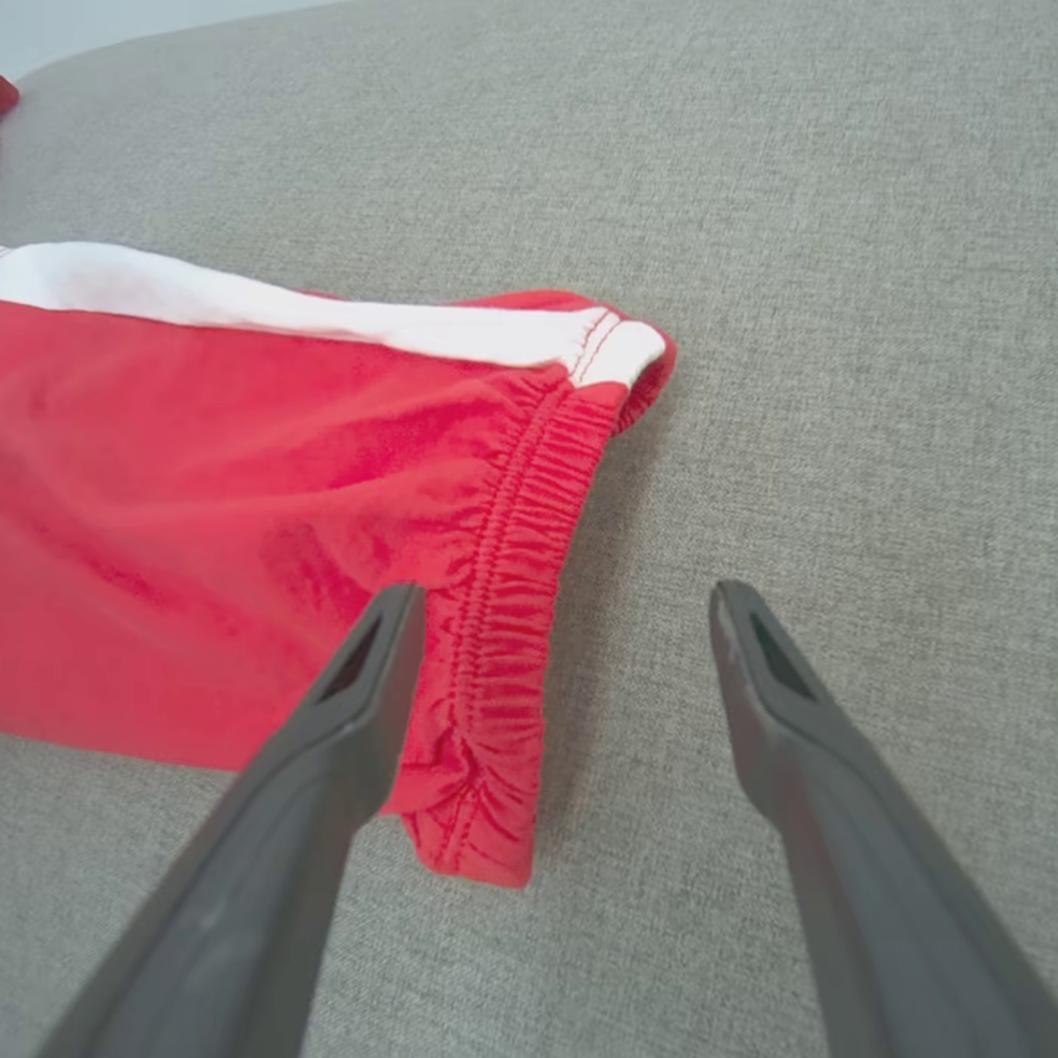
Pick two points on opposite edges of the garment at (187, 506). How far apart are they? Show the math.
Actual size ≈ 13.7 cm
Edge pixels: (119, 751), (251, 280)
Size in the image = √((251 - 119)² + (751 - 280)²) = 489 px
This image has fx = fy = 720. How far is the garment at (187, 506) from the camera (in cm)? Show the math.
Distance = focal length · actual size / size in the image = 720 · 13.7 / 489 = 20.2 cm
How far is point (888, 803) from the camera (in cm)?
6.9
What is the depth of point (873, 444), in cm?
15.8
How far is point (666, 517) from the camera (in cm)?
16.4
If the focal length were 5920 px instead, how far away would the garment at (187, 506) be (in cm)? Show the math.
Distance = focal length · actual size / size in the image = 5920 · 13.7 / 489 = 165.9 cm
